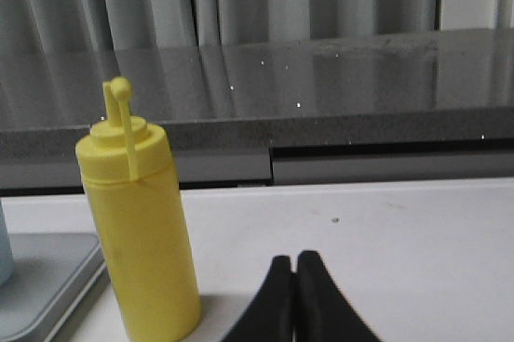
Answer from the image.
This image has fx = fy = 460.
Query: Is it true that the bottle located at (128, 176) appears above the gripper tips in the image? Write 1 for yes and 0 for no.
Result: 1
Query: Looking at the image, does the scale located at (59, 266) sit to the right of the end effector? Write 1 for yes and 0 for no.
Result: 0
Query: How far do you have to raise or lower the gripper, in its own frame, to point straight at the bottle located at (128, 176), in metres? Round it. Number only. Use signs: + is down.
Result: 0.04
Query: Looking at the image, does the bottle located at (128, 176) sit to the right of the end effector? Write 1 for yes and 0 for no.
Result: 0
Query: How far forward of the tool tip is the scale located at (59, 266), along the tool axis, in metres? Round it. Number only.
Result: 0.25
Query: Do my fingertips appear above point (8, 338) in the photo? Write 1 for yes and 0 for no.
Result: 1
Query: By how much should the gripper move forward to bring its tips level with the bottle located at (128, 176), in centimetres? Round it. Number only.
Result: 18
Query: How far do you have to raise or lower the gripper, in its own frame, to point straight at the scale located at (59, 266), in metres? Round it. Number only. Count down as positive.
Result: 0.16
